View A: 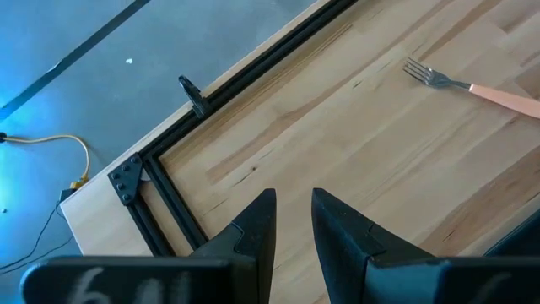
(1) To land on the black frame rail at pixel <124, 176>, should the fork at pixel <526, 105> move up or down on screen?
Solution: down
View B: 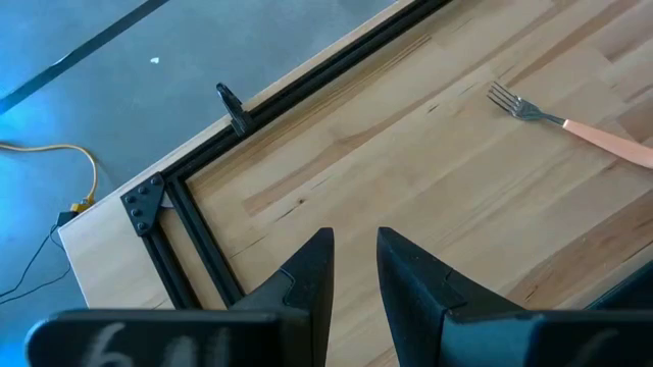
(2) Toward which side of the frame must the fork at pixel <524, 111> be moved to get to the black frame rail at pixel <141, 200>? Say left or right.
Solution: left
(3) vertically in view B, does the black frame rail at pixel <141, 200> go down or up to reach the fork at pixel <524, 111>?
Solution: up
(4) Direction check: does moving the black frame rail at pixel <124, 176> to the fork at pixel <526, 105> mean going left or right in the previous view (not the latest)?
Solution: right
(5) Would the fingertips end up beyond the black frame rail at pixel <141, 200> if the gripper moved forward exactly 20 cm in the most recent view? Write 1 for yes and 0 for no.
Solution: 0
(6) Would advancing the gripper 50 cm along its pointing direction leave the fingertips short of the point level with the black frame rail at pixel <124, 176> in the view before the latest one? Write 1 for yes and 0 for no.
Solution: 0
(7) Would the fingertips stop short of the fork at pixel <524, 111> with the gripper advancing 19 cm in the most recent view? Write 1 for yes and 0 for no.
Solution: 1
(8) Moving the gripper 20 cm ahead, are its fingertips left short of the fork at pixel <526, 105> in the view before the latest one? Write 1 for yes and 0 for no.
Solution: 1
